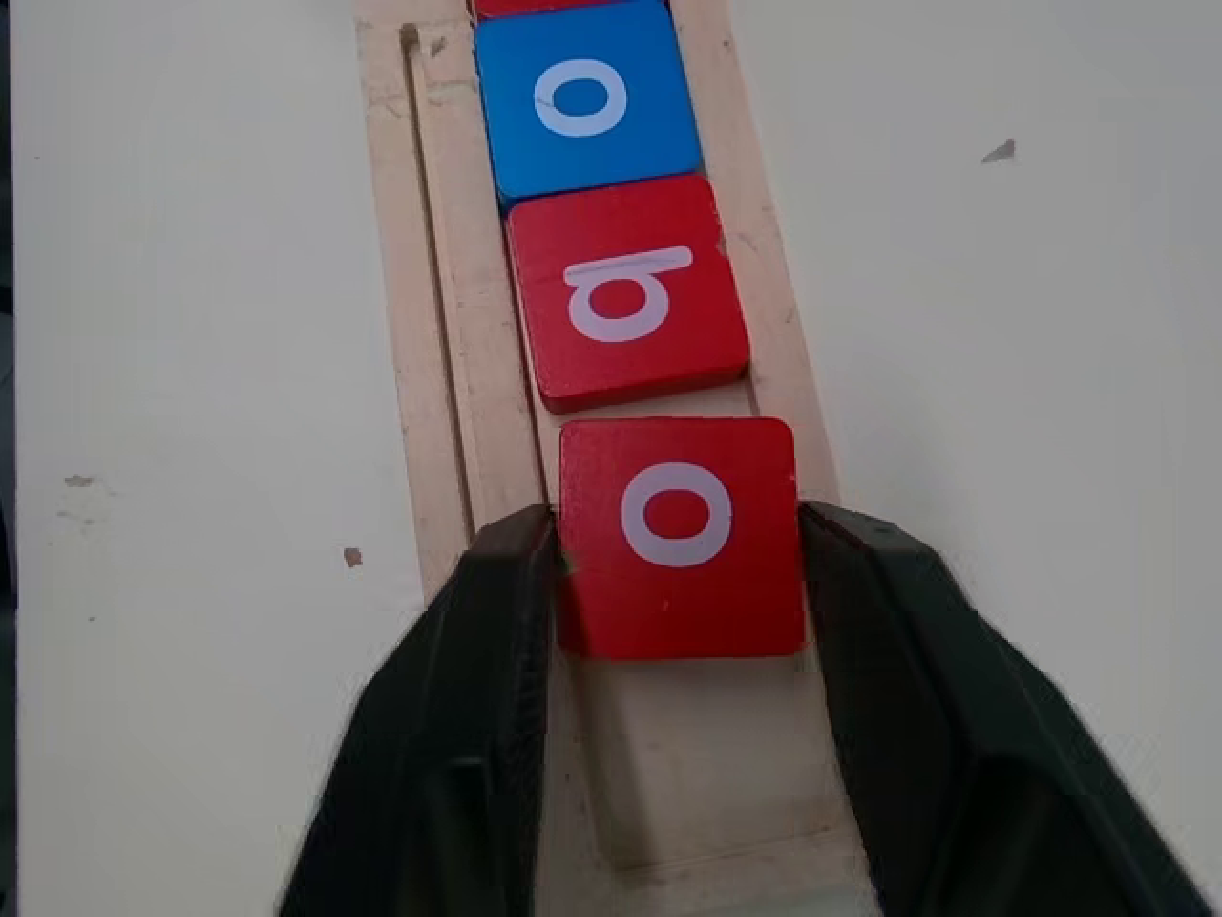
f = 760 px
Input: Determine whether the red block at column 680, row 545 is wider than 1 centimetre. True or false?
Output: true
